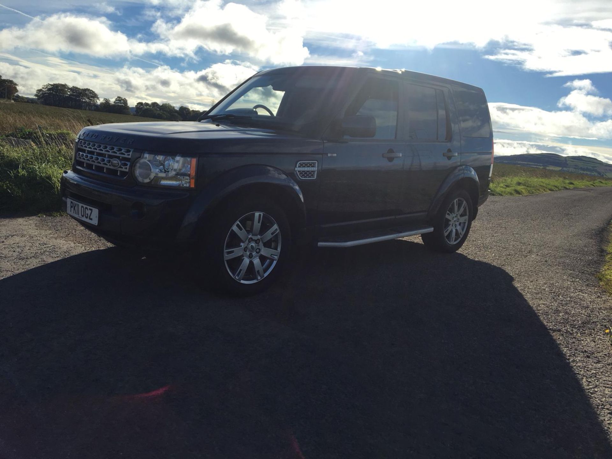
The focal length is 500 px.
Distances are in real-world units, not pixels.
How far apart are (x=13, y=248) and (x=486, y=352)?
445cm

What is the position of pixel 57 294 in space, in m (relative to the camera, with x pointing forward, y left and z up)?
(3.81, 1.90, -0.49)

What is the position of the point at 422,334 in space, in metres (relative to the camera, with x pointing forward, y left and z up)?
(3.76, -0.88, -0.79)

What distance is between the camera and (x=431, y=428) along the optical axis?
8.29ft

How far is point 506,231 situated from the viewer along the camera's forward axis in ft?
29.3

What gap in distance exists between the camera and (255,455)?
217cm

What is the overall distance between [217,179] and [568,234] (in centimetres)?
797

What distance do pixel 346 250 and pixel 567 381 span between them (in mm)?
3413

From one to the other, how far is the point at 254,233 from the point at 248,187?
0.38 metres

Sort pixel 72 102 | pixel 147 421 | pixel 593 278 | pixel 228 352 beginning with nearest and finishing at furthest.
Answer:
pixel 147 421 → pixel 228 352 → pixel 593 278 → pixel 72 102

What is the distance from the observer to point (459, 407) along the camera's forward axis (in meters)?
2.76

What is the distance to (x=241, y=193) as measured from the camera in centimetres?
384

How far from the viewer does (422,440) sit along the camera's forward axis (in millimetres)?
2422

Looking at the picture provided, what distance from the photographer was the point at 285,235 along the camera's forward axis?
417cm

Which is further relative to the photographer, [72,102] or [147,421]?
[72,102]

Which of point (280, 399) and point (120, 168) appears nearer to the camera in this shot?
point (280, 399)

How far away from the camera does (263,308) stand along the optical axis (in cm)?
392

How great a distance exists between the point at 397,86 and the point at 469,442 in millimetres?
3800

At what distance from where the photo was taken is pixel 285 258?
4219 mm

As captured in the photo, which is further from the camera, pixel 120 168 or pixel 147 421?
pixel 120 168

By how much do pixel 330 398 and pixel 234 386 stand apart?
0.53 metres

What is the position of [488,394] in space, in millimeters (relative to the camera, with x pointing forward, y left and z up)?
(2947, -1079, -976)

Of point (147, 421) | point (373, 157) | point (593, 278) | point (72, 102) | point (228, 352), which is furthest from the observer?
point (72, 102)
